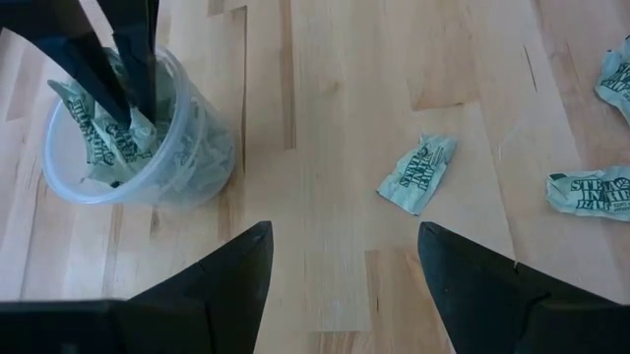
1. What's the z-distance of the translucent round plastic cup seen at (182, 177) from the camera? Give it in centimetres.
About 19.6 centimetres.
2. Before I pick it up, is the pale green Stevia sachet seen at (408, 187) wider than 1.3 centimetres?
Yes.
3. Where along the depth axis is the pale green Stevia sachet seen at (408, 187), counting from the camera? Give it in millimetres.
About 206 millimetres.
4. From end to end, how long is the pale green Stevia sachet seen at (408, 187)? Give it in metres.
About 0.055 metres.
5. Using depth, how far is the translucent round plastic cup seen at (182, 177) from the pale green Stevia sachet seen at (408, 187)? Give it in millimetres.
About 142 millimetres.
